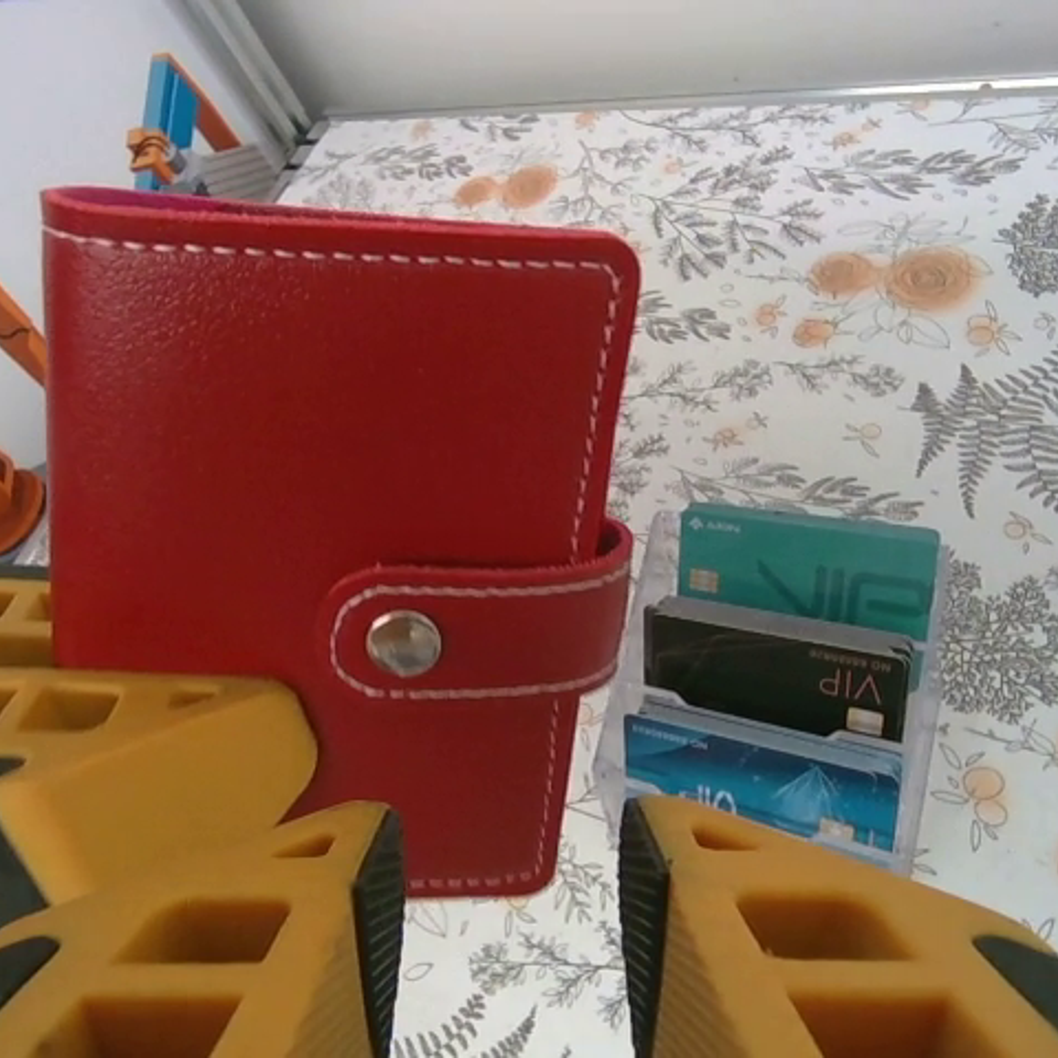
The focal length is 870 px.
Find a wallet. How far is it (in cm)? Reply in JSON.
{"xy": [307, 508], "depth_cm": 10.9}
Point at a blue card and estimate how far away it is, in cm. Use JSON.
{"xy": [759, 783], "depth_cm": 29.3}
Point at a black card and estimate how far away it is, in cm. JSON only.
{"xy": [770, 662], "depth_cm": 29.7}
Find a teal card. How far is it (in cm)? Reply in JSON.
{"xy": [810, 578], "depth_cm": 30.3}
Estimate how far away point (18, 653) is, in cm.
12.8
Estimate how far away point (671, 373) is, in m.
0.446
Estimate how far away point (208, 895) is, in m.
0.070
